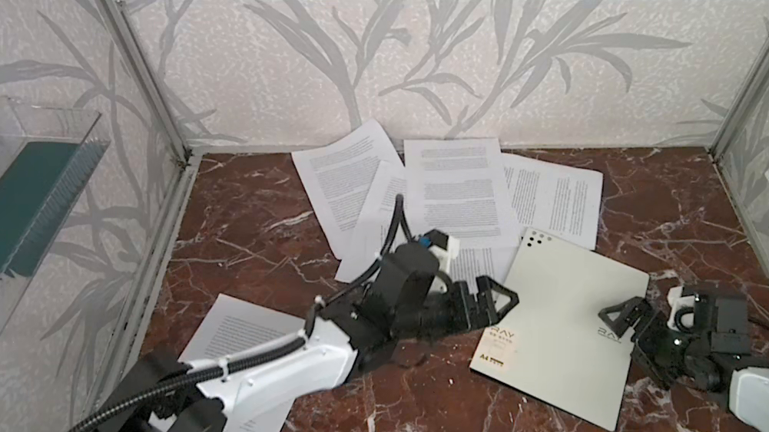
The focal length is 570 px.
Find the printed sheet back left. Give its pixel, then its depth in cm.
(342, 168), 121.5 cm
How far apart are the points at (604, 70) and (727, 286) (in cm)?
47.1
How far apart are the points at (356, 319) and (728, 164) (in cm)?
100.3
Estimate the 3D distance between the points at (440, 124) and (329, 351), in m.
0.739
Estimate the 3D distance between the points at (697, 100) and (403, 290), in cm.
86.8
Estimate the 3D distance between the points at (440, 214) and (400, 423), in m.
0.412
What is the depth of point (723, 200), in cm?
116.4
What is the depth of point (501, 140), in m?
1.260
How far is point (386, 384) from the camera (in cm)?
91.0
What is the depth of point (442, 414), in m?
0.880
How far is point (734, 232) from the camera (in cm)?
111.0
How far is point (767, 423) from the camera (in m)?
0.575
